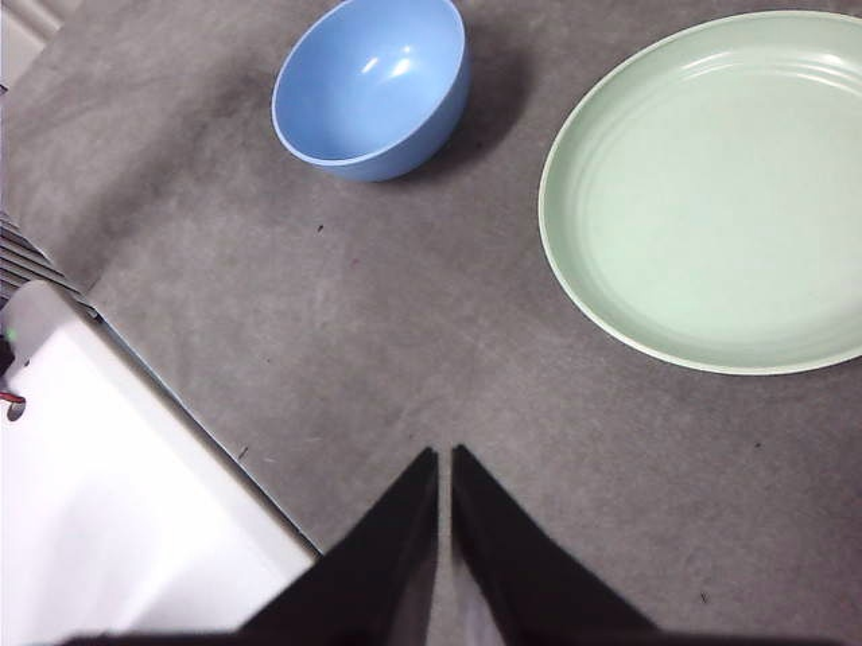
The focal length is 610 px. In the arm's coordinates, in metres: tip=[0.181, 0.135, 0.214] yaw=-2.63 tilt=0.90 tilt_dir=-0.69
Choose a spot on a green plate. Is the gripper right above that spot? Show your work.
Green plate: at (714, 189)
Spot straight below the gripper: (611, 554)
Gap right in the image ≈ 0.076 m
Gap up in the image ≈ 0.182 m
Image right, in the arm's axes = (cos(yaw), sin(yaw)) = (cos(-2.63), sin(-2.63)) = (-0.872, -0.490)
Image up, in the arm's axes = (-sin(yaw), cos(yaw)) = (0.490, -0.872)
Move = gap right * image right + gap up * image up = 0.076 * (-0.872, -0.490) + 0.182 * (0.490, -0.872) = (0.023, -0.196) m
New position = tip + move = (0.181, 0.135) + (0.023, -0.196) = (0.204, -0.061) m
Length of the move = sqrt(0.023^2 + (-0.196)^2) = 0.197 m
Lined up (within 0.02 m)? 0.197 >= 0.02, so no
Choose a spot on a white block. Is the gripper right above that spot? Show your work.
White block: at (123, 499)
Spot straight below the gripper: (611, 554)
Gap right in the image ≈ -0.313 m
Gap up in the image ≈ 0.041 m
Image right, in the arm's axes = (cos(yaw), sin(yaw)) = (cos(-2.63), sin(-2.63)) = (-0.872, -0.490)
Image up, in the arm's axes = (-sin(yaw), cos(yaw)) = (0.490, -0.872)
Move = gap right * image right + gap up * image up = -0.313 * (-0.872, -0.490) + 0.041 * (0.490, -0.872) = (0.293, 0.118) m
New position = tip + move = (0.181, 0.135) + (0.293, 0.118) = (0.474, 0.253) m
Length of the move = sqrt(0.293^2 + 0.118^2) = 0.316 m
Lined up (within 0.02 m)? 0.316 >= 0.02, so no
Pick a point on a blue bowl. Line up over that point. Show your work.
Blue bowl: at (373, 84)
Spot straight below the gripper: (611, 554)
Gap right in the image ≈ -0.131 m
Gap up in the image ≈ 0.325 m
Image right, in the arm's axes = (cos(yaw), sin(yaw)) = (cos(-2.63), sin(-2.63)) = (-0.872, -0.490)
Image up, in the arm's axes = (-sin(yaw), cos(yaw)) = (0.490, -0.872)
Move = gap right * image right + gap up * image up = -0.131 * (-0.872, -0.490) + 0.325 * (0.490, -0.872) = (0.273, -0.219) m
New position = tip + move = (0.181, 0.135) + (0.273, -0.219) = (0.454, -0.084) m
Length of the move = sqrt(0.273^2 + (-0.219)^2) = 0.350 m
Lined up before the move (within 0.02 m)? 0.350 >= 0.02, so no
